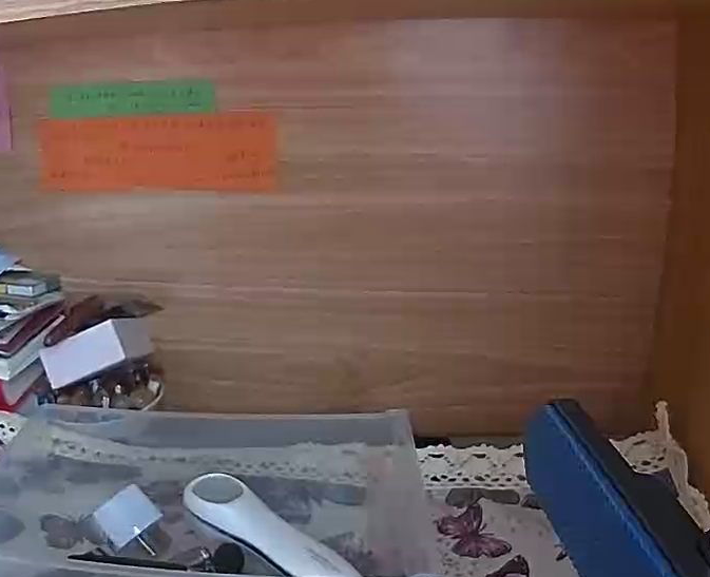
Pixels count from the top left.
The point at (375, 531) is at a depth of 16.5 inches.
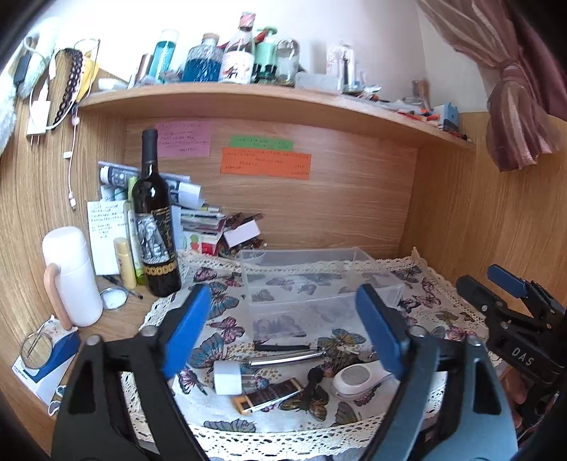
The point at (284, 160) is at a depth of 18.9 inches.
